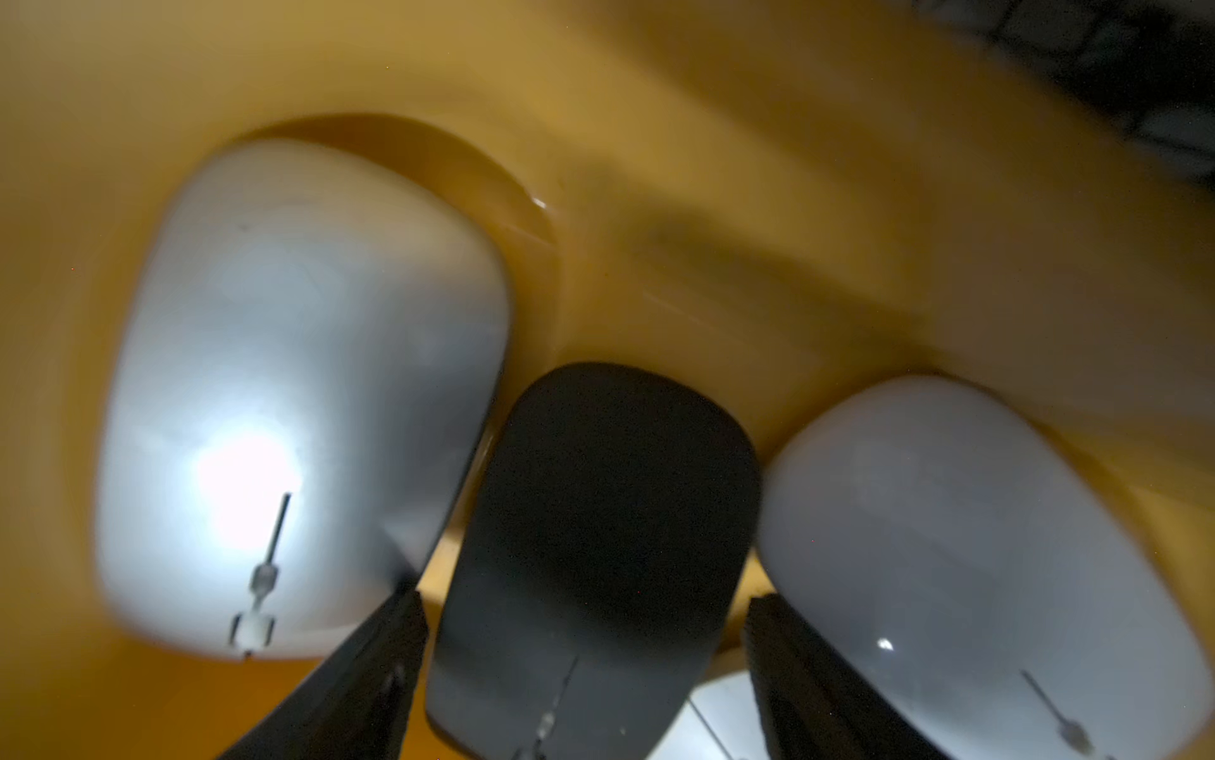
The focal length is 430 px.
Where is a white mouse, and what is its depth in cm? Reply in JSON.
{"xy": [318, 328], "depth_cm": 7.0}
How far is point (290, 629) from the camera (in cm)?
8.3
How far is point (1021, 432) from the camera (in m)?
0.080
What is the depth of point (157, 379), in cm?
6.8
